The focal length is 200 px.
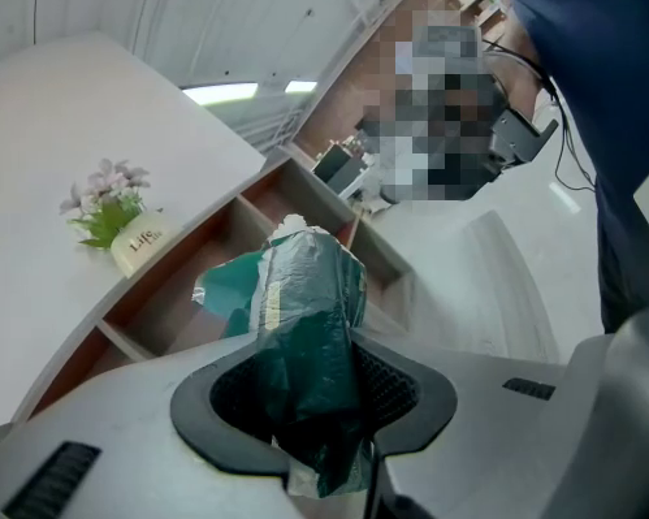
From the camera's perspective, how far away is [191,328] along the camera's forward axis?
32.6 centimetres

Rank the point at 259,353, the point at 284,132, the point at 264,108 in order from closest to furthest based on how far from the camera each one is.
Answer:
the point at 259,353 → the point at 264,108 → the point at 284,132

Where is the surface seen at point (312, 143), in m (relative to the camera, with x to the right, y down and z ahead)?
(-0.281, -3.181, 4.834)

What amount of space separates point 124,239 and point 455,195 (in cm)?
44.9

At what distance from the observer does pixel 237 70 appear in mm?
1676

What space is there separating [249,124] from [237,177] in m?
3.444

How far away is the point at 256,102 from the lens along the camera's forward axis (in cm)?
256.8

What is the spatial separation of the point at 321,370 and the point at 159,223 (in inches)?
13.04

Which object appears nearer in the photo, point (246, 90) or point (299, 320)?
point (299, 320)

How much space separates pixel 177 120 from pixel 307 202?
1.761 ft

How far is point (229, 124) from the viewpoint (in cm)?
245.6

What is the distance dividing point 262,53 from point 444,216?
3067 millimetres

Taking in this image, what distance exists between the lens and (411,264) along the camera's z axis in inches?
26.98

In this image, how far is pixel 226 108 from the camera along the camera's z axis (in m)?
2.101

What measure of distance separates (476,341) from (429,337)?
0.386 feet

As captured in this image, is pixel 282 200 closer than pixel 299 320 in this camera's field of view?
No

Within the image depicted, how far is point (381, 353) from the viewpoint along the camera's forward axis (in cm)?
8.9

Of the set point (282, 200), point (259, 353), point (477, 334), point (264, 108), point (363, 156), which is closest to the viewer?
point (259, 353)

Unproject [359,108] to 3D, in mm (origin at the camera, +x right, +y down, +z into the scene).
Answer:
(943, -3662, 3987)

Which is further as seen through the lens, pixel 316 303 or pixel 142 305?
pixel 142 305

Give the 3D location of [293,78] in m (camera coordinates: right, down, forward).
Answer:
(-0.548, -3.541, 2.886)

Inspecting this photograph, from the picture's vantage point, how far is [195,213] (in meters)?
0.406

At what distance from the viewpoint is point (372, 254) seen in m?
0.683
